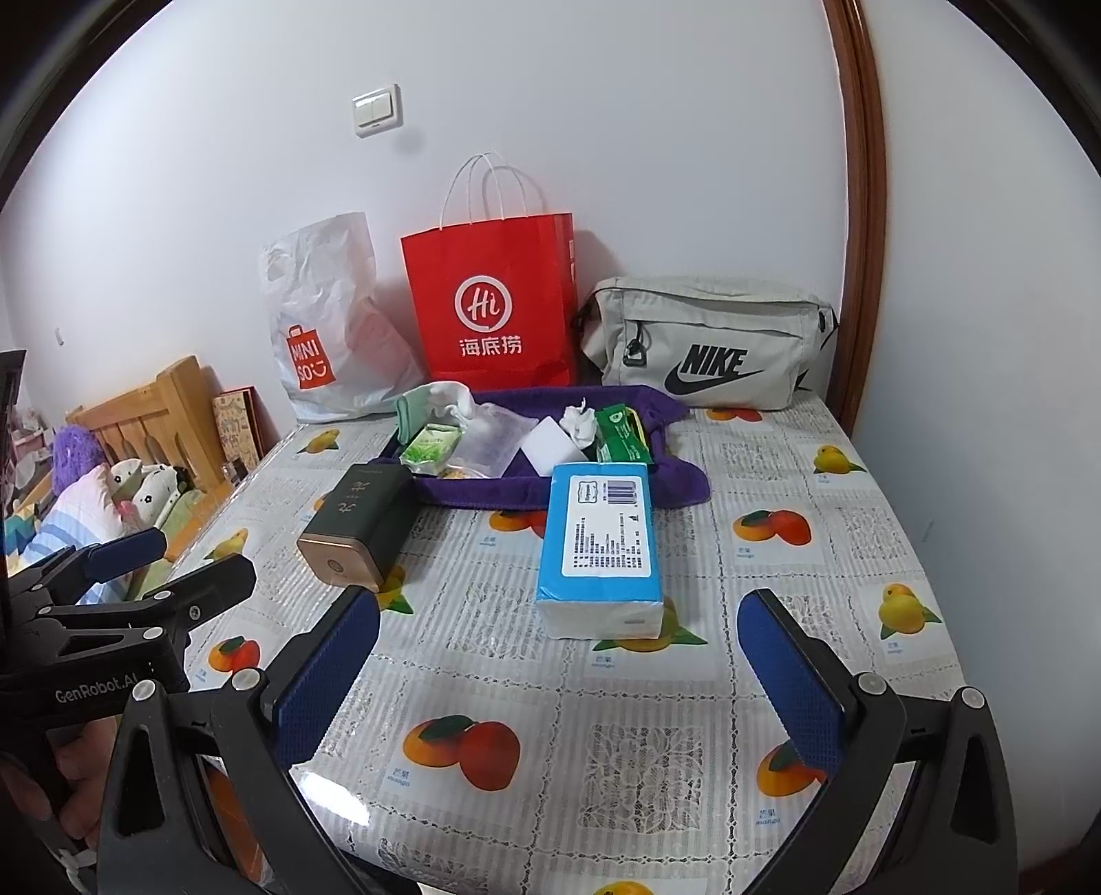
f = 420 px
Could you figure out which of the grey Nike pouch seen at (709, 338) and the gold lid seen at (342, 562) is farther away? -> The grey Nike pouch is further.
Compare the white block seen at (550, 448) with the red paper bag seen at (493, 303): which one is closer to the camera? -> The white block, it seems.
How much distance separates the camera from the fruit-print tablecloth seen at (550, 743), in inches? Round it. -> The fruit-print tablecloth seen at (550, 743) sits about 10 inches away.
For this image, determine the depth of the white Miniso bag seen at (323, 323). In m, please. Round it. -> The depth is 0.52 meters.
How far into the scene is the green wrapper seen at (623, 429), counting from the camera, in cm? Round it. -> It's about 47 centimeters away.
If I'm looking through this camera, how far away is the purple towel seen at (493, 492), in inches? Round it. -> Approximately 17 inches.
